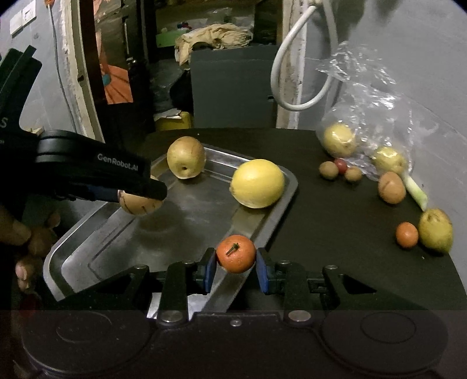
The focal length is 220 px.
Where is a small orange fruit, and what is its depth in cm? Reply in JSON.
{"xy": [235, 253], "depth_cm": 13.5}
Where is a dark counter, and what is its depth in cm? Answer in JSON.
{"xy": [335, 233], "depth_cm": 23.3}
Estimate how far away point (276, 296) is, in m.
0.182
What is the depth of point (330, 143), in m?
0.329
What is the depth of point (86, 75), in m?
0.547
